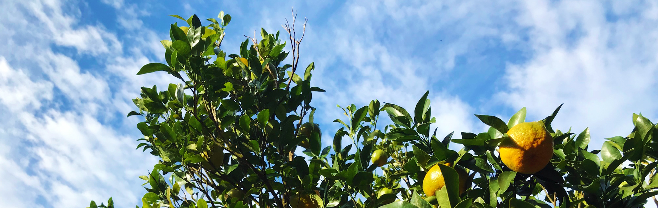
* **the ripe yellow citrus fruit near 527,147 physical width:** 3.2 inches.
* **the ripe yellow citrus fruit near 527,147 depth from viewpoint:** 27.8 inches.
